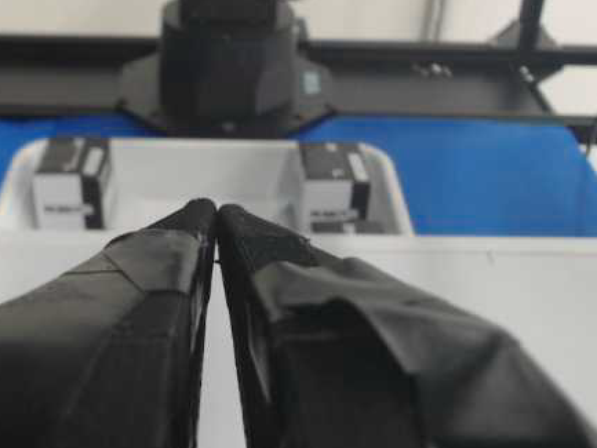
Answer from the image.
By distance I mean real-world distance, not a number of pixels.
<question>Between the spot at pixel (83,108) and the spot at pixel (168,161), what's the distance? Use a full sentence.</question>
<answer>A string stretched from the spot at pixel (83,108) to the spot at pixel (168,161) would measure 0.152m.</answer>
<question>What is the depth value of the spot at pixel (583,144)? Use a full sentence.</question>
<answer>The camera sees the spot at pixel (583,144) at a depth of 0.819m.</answer>
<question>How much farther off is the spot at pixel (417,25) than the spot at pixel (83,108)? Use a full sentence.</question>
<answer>Relative to the camera, the spot at pixel (417,25) is deeper than the spot at pixel (83,108) by 0.789m.</answer>
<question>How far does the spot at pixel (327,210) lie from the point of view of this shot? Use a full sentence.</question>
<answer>Seen from the camera, the spot at pixel (327,210) lies at a depth of 0.620m.</answer>
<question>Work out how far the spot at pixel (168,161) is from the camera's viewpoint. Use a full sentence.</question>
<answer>As far as I can tell, the spot at pixel (168,161) is 0.659m from the camera.</answer>
